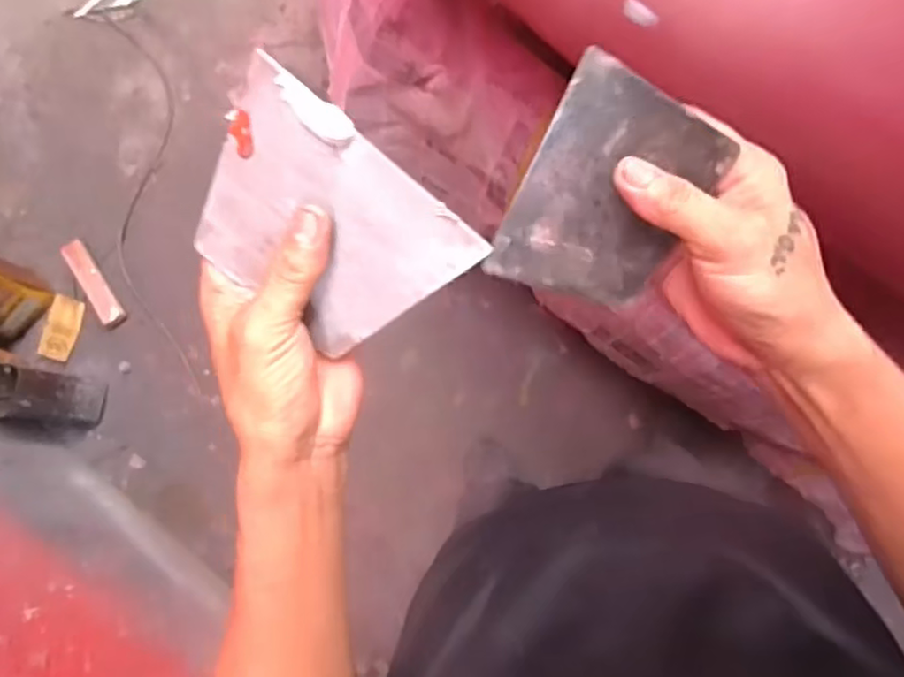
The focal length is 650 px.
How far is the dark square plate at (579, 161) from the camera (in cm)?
33.1
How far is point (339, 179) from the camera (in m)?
0.308
